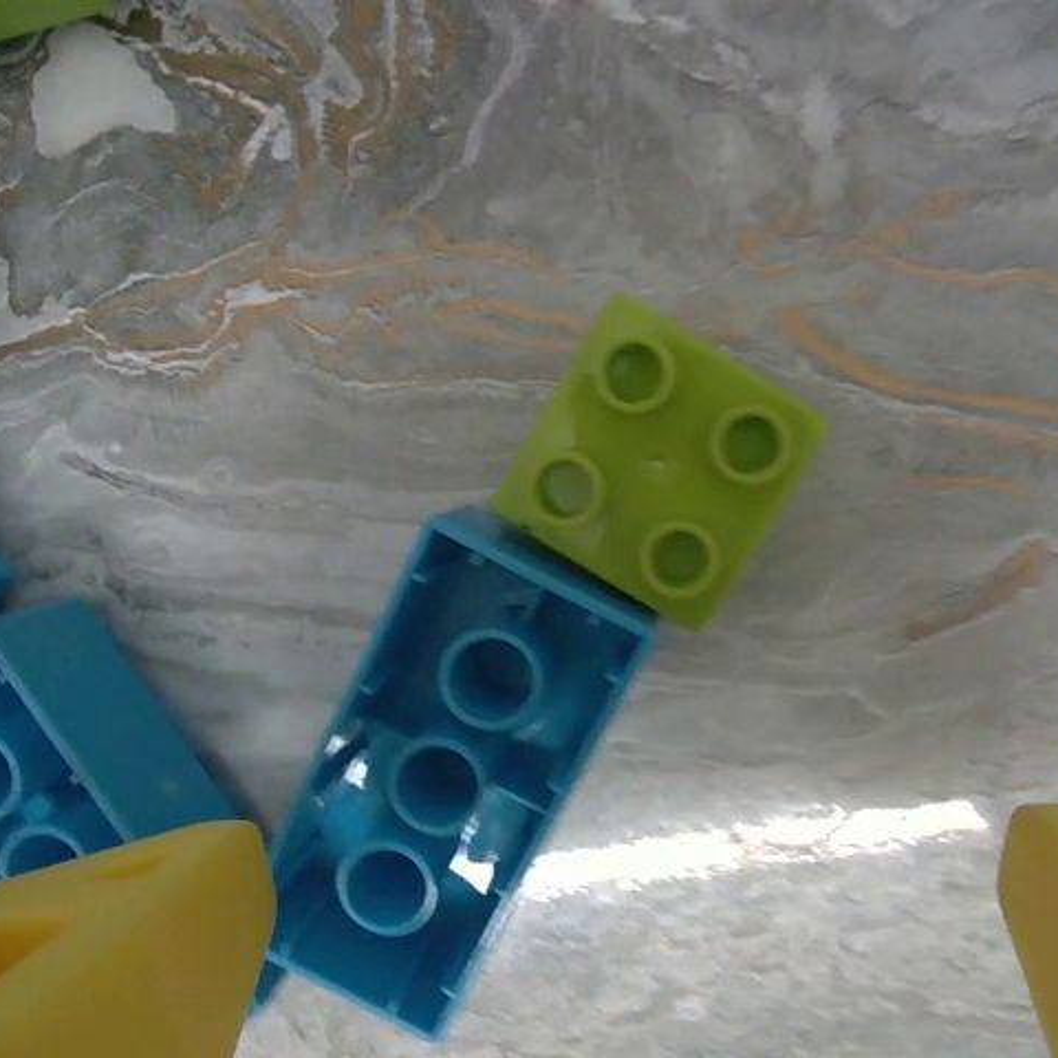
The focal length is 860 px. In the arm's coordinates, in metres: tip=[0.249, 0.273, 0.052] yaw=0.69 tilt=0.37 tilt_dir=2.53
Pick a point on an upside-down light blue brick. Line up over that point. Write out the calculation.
Upside-down light blue brick: pixel (459, 794)
Going straight down, the gripper lands at: (660, 743)
Gap right in the image ≈ -0.025 m
Gap up in the image ≈ -0.001 m
Image right, in the arm's axes = (cos(yaw), sin(yaw)) = (cos(0.69), sin(0.69)) = (0.771, 0.637)
Image up, in the arm's axes = (-sin(yaw), cos(yaw)) = (-0.637, 0.771)
Move = gap right × image right + gap up × image up = -0.025 × (0.771, 0.637) + (-0.001) × (-0.637, 0.771) = (-0.019, -0.017) m
Goal = tip + move = (0.249, 0.273) + (-0.019, -0.017) = (0.230, 0.256) m
Length of the move = √((-0.019)² + (-0.017)²) = 0.025 m
Lined up before the move (within 0.02 m)? 0.025 ≥ 0.02, so no
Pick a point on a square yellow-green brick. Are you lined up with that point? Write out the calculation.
Square yellow-green brick: pixel (664, 459)
Going straight down, the gripper lands at: (660, 743)
Gap right in the image ≈ 0.003 m
Gap up in the image ≈ 0.043 m
Image right, in the arm's axes = (cos(yaw), sin(yaw)) = (cos(0.69), sin(0.69)) = (0.771, 0.637)
Image up, in the arm's axes = (-sin(yaw), cos(yaw)) = (-0.637, 0.771)
Move = gap right × image right + gap up × image up = 0.003 × (0.771, 0.637) + 0.043 × (-0.637, 0.771) = (-0.025, 0.035) m
Goal = tip + move = (0.249, 0.273) + (-0.025, 0.035) = (0.224, 0.308) m
Length of the move = √((-0.025)² + 0.035²) = 0.043 m
Lined up (within 0.02 m)? 0.043 ≥ 0.02, so no
